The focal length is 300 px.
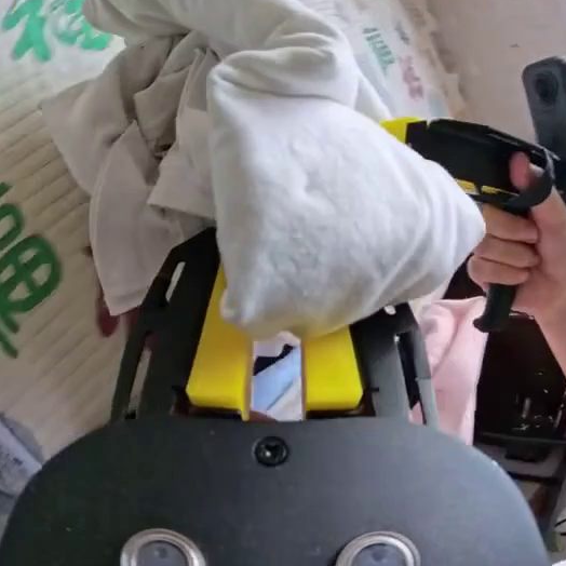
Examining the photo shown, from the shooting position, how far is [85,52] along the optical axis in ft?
0.570

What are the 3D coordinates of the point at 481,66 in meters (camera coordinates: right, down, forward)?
(0.760, -0.754, 0.786)

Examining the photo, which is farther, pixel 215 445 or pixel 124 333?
pixel 124 333

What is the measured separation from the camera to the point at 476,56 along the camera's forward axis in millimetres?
771

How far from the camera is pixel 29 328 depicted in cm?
18.6

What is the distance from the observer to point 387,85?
495 mm

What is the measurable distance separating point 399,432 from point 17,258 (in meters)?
0.253

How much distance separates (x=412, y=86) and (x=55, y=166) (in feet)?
2.418

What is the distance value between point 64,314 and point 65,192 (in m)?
0.095

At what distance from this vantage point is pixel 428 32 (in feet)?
2.325

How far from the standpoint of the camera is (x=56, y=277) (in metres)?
0.197

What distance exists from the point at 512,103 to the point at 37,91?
53.07 inches

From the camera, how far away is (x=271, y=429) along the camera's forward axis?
0.189ft

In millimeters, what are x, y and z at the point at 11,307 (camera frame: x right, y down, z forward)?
(-202, 31, 175)

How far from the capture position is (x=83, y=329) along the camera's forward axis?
21.5 cm

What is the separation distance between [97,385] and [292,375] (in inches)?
6.81

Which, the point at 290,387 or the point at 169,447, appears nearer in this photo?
the point at 169,447

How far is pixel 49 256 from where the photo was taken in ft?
0.627

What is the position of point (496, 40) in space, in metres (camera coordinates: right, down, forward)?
(0.795, -0.813, 0.687)

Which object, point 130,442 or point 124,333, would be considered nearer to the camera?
point 130,442

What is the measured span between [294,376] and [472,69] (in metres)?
1.230
